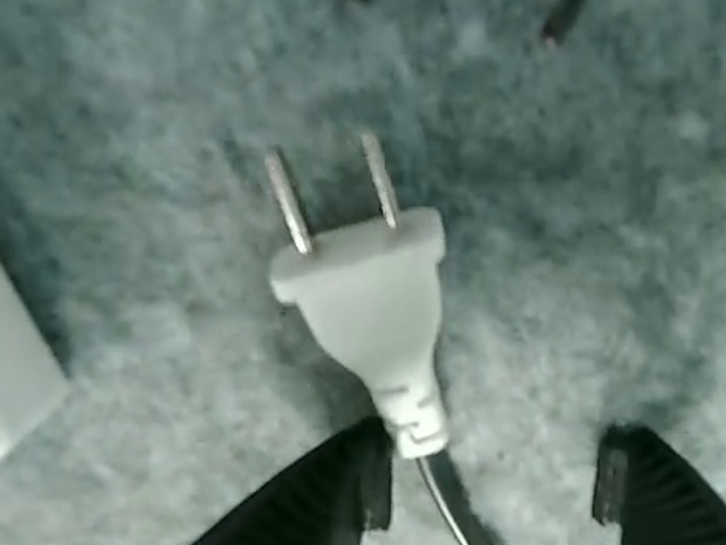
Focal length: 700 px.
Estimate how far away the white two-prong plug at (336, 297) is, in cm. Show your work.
Actual size ≈ 2.2 cm
Endpoints: (280, 300), (440, 293)
Size in pixels = √((440 − 280)² + (300 − 293)²) = 160 px
Distance = focal length × actual size ÷ size in pixels = 700 × 2.2 ÷ 160 = 9.6 cm
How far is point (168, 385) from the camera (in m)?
0.111
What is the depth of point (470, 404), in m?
0.115
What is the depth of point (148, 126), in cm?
9.7
